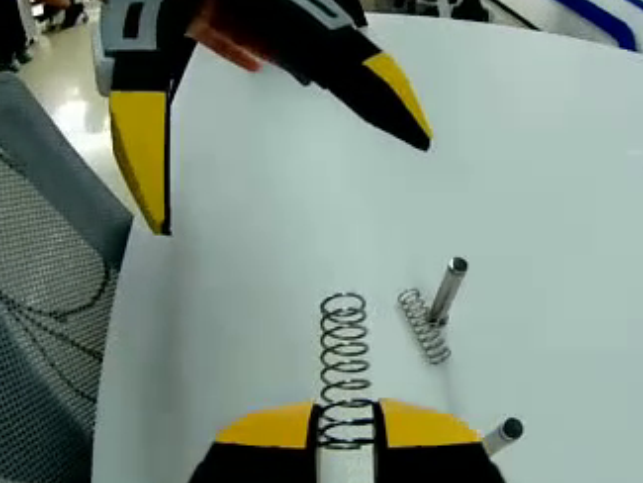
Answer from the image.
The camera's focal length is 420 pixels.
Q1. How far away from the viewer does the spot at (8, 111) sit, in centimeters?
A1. about 22.3 centimeters

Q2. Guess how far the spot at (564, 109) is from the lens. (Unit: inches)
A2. about 19.2 inches

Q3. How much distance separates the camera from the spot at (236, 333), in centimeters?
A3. about 26.2 centimeters

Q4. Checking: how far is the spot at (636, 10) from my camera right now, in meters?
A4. about 1.774 meters

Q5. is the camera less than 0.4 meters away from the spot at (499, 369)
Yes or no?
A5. yes

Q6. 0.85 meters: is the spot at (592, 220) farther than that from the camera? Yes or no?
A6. no

